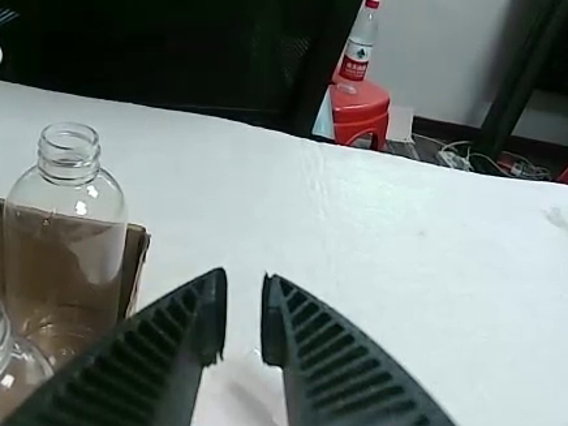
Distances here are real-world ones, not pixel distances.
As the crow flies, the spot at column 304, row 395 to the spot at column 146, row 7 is 0.567 meters.
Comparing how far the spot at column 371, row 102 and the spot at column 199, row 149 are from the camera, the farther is the spot at column 371, row 102.
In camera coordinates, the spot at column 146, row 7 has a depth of 0.593 meters.
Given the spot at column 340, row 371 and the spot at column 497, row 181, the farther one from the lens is the spot at column 497, row 181.
